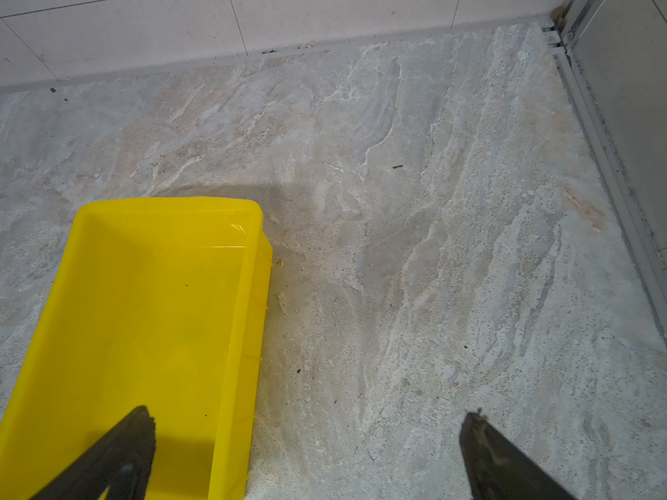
Can you tell me which is farther away, pixel <31, 367> or pixel <481, 87>?
Answer:
pixel <481, 87>
Can you tell me which is farther away, pixel <89, 152> or the yellow bin at <252, 303>?
Answer:
pixel <89, 152>
Can you tell me which is farther away, pixel <425, 189> or pixel <109, 218>?
Answer:
pixel <425, 189>
Can you tell me which is farther away, pixel <258, 466> or pixel <212, 36>?
Answer:
pixel <212, 36>
Could you work out the distance between pixel <425, 189> and pixel <258, 466> in mm? A rough figure will do.
Answer:
roughly 299 mm
Calculate the distance from pixel <31, 367> to the yellow bin at <252, 303>. Measure in mm. A rough figure will do.
Answer:
roughly 173 mm
In the actual world, pixel <89, 152> is how far from pixel <109, 218> in mm? A rough figure will do.
Answer:
roughly 203 mm
